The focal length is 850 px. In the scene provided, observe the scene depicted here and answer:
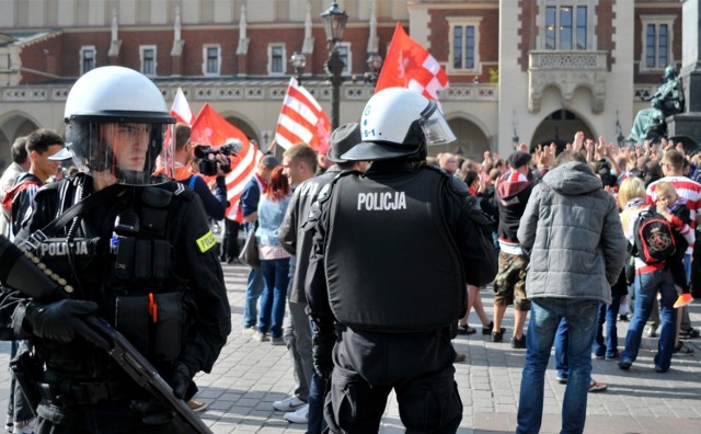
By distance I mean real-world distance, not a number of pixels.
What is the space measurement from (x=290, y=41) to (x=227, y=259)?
108 feet

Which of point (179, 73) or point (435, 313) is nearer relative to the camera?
point (435, 313)

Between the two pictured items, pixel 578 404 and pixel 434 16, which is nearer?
pixel 578 404

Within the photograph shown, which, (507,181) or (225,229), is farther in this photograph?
(225,229)

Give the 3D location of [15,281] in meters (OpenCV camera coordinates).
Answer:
(-0.99, 0.19, 2.51)

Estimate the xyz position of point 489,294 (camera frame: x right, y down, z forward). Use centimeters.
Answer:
(204, 113, 1248)

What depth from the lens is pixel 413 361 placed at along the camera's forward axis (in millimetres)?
3340

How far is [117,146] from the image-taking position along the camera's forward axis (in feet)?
9.29

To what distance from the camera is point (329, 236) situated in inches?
139

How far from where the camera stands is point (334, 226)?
348 cm

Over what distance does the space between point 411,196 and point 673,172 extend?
588cm

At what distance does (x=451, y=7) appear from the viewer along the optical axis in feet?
135

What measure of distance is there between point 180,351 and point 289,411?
137 inches

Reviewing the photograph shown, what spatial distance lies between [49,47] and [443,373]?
4905 centimetres

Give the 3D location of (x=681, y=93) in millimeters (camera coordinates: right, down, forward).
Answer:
(5780, -2150, 14812)

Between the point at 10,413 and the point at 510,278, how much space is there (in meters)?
5.09

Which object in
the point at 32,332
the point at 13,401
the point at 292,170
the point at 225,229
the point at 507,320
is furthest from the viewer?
the point at 225,229

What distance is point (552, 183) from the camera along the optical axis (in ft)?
18.5

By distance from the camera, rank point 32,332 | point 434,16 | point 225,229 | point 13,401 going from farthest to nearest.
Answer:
point 434,16 → point 225,229 → point 13,401 → point 32,332

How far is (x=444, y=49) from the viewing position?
41.7 m

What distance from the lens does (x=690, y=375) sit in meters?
7.42

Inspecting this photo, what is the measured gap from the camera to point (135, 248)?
8.75 feet

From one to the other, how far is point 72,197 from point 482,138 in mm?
39720
